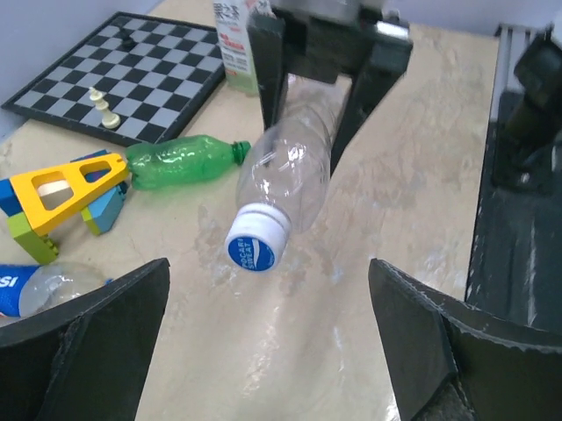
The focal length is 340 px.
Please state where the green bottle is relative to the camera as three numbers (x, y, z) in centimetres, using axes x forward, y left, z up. 44.0, 11.8, 7.1
